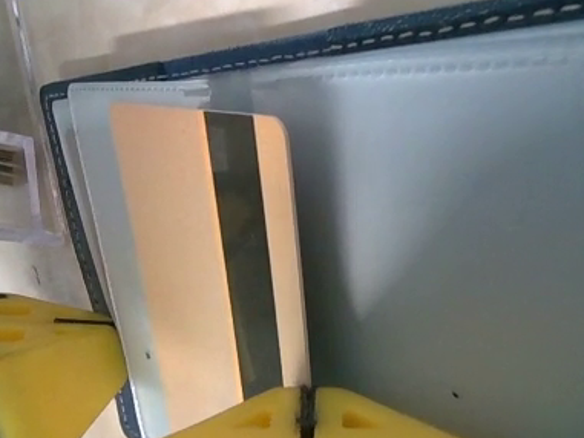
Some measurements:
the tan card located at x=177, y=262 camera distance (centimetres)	11
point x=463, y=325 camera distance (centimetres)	8
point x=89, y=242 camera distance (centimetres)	15
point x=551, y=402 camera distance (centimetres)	7
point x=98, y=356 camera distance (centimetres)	15
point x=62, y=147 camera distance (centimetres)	14
